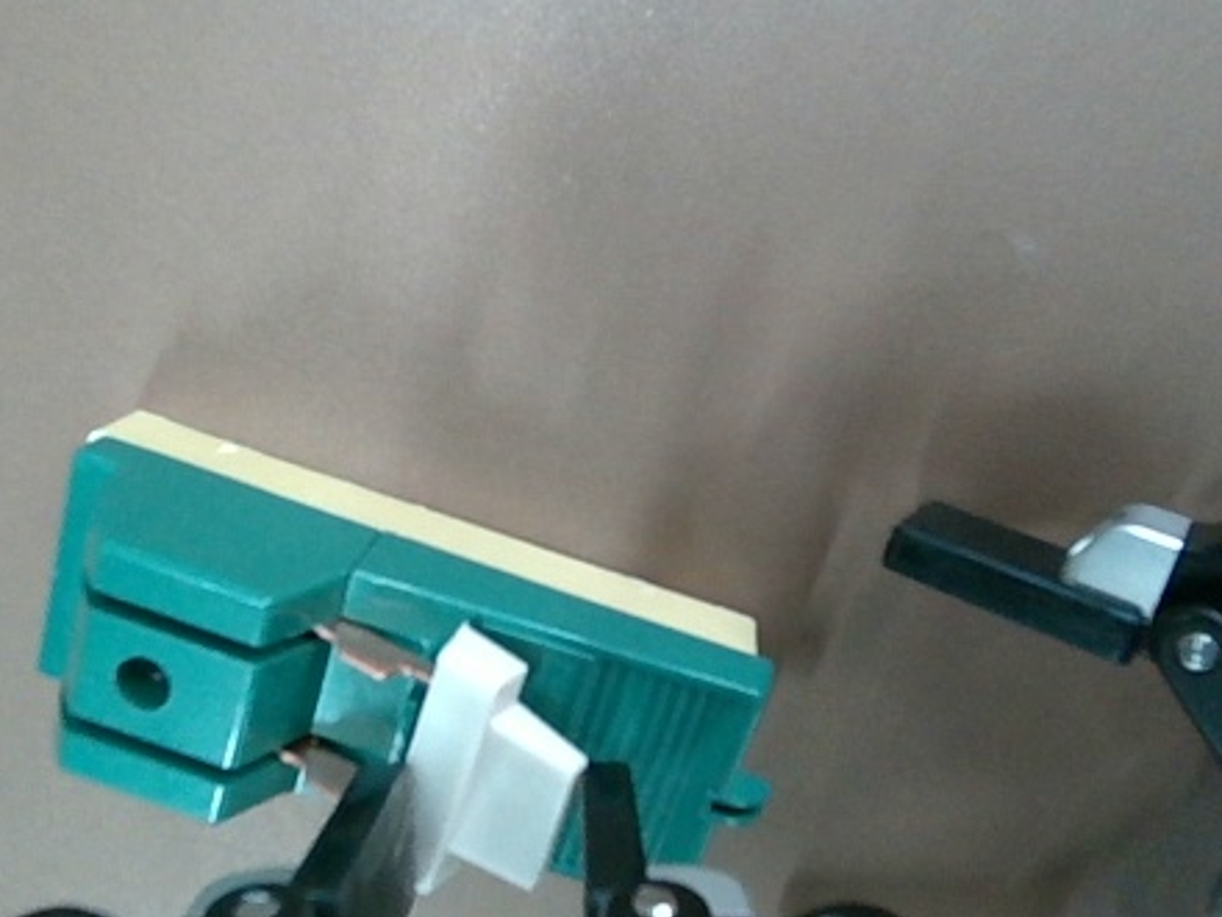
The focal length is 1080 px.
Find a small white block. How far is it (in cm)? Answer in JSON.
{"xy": [498, 773], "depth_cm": 15.8}
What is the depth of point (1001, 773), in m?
0.189
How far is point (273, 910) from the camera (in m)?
0.116
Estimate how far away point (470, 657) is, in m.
0.157
